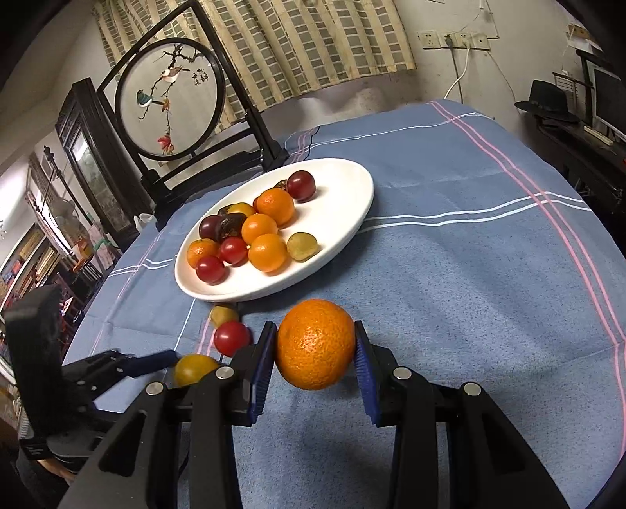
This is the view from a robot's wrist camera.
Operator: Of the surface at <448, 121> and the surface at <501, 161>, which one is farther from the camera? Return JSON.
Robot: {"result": "surface at <448, 121>"}
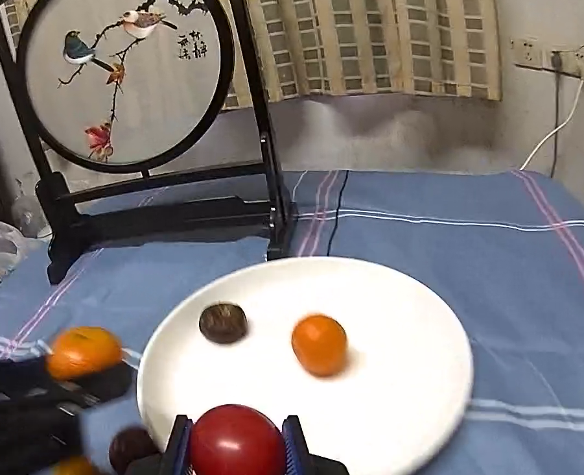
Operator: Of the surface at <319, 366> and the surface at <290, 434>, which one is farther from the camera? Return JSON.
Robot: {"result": "surface at <319, 366>"}
